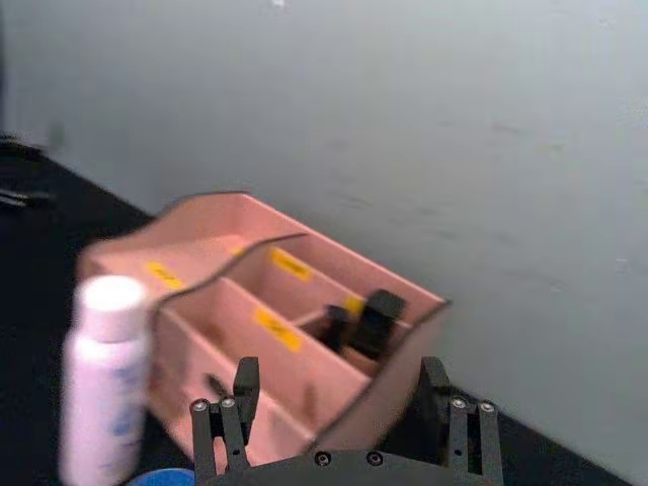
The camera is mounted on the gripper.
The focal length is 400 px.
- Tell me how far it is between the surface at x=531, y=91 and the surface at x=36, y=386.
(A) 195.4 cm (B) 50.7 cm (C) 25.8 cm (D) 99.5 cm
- (B) 50.7 cm
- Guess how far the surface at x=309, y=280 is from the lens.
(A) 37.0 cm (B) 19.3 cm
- (A) 37.0 cm
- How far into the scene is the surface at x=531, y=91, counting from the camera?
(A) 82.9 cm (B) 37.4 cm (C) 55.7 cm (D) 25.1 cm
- (B) 37.4 cm
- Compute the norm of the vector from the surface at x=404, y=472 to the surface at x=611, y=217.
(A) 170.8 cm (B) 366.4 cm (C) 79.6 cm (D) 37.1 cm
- (D) 37.1 cm
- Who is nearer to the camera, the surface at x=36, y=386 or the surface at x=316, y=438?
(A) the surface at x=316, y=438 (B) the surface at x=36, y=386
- (A) the surface at x=316, y=438
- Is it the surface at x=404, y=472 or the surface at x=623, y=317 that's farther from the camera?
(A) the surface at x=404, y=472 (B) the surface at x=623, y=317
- (B) the surface at x=623, y=317
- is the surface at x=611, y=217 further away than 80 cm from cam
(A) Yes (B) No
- (B) No
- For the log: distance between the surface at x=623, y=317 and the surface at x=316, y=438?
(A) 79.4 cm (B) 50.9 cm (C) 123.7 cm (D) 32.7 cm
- (D) 32.7 cm
